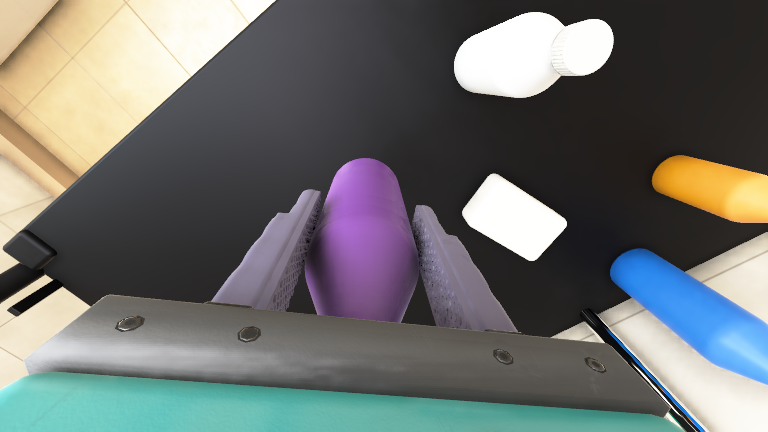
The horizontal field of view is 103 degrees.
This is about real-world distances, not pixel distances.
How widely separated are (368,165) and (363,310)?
0.513ft

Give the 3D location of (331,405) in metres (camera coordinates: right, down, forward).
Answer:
(-0.009, 0.033, 0.055)

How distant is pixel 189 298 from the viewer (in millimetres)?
528

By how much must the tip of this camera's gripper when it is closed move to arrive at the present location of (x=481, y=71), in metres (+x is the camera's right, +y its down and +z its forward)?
(0.106, -0.139, 0.092)

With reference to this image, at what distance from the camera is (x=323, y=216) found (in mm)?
184

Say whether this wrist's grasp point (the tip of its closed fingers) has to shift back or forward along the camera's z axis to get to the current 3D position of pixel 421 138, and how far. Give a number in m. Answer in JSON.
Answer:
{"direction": "forward", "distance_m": 0.225}

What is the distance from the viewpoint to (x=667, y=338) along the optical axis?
0.48 metres

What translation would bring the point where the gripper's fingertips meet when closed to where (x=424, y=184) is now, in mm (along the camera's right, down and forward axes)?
(72, -46, 253)

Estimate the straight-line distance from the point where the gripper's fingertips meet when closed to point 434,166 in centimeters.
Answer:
26.6

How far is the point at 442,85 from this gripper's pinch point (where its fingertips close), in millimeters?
277

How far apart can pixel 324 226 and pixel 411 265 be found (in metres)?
0.05

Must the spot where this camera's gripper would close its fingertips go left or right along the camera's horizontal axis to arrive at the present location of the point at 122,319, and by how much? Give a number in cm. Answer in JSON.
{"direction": "left", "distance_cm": 4.4}

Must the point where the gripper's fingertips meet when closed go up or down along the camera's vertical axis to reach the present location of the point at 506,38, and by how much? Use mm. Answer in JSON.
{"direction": "up", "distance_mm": 146}

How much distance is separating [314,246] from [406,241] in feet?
0.15

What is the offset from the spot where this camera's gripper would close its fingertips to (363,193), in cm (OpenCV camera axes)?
(-0.1, -1.3, -1.6)

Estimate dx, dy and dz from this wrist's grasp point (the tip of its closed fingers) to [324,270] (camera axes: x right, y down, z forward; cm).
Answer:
(-1.6, 2.6, -6.6)

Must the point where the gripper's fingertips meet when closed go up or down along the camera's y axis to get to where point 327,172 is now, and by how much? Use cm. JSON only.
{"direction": "up", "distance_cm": 6.2}

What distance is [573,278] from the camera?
0.54 meters

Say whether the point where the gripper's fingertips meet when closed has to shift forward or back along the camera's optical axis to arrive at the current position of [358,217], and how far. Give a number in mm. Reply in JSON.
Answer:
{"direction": "back", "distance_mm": 49}

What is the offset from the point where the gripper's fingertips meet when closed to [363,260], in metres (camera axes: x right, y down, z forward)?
(0.002, 0.021, -0.070)
